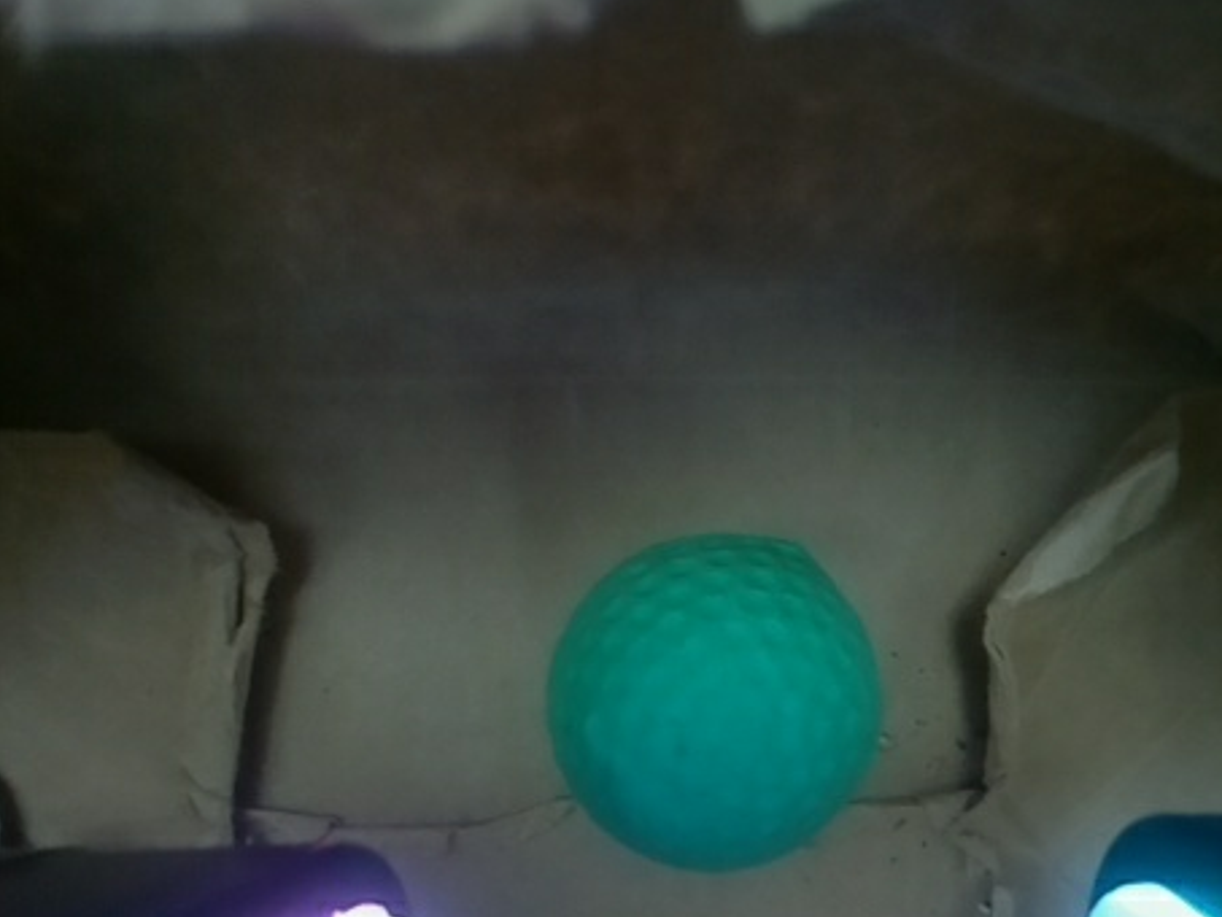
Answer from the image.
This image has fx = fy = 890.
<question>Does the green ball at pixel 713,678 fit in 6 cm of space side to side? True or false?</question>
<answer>True</answer>
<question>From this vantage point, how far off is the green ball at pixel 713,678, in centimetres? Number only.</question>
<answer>9.5</answer>
